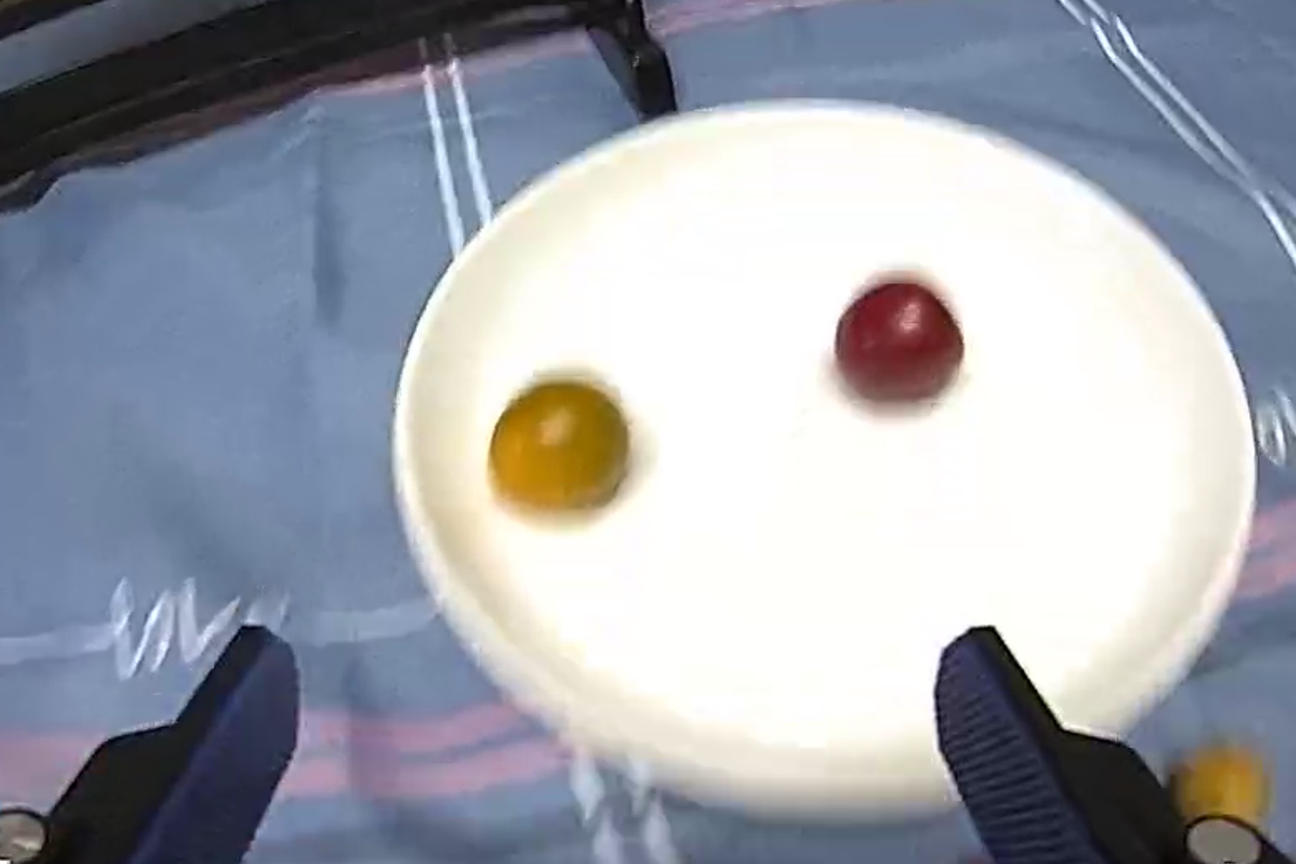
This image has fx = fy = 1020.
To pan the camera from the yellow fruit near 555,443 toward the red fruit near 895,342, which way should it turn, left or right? Right
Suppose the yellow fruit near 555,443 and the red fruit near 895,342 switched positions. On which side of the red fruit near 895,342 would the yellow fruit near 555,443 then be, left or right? Right
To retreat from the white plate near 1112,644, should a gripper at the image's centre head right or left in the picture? Left
